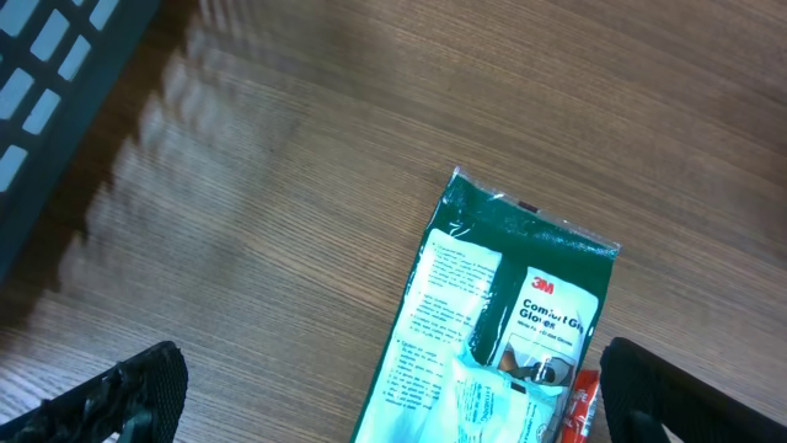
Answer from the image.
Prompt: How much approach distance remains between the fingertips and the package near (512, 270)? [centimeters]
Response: 16 centimeters

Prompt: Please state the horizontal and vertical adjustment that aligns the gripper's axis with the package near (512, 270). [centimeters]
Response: 8 centimeters right; 8 centimeters down

